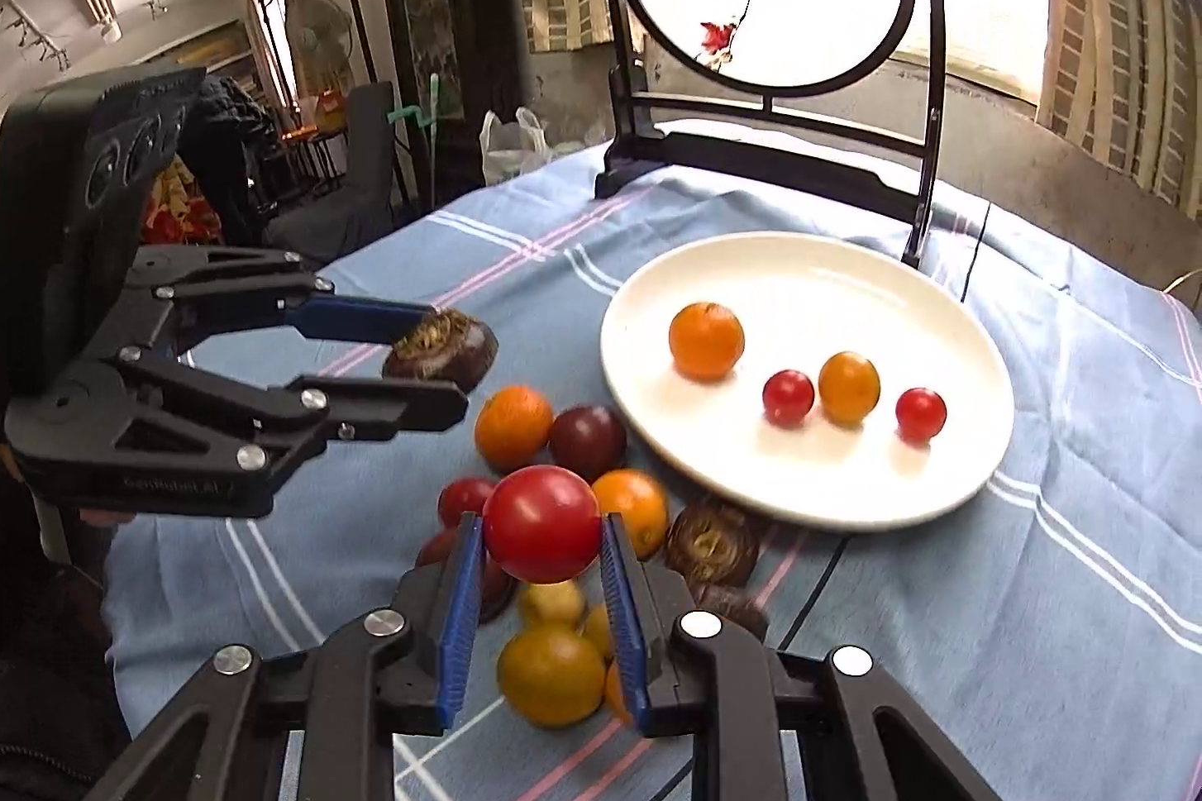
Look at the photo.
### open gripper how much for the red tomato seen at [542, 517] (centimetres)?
~2.8 cm

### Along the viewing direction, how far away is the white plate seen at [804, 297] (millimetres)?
~332 mm

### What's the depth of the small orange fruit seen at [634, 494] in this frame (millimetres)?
~210 mm

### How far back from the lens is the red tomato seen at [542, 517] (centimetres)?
~11.3 cm

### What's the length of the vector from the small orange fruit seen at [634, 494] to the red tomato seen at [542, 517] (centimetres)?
~10.4 cm

